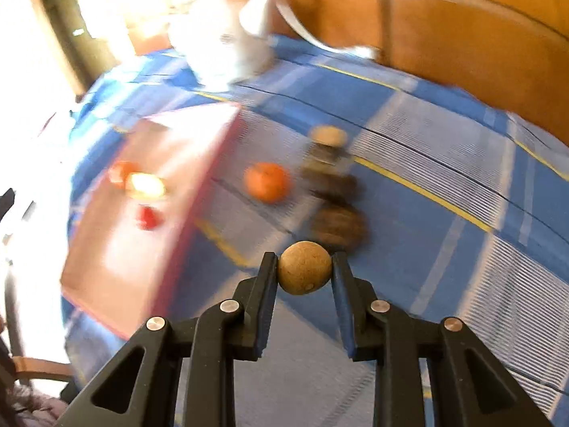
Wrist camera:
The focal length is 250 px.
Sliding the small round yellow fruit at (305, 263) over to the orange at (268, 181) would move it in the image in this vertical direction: up.
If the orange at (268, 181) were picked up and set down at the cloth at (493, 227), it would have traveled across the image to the right.
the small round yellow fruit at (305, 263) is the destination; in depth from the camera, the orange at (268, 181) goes closer
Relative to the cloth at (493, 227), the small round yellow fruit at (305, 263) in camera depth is closer.
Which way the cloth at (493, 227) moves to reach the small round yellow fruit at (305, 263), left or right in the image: left.
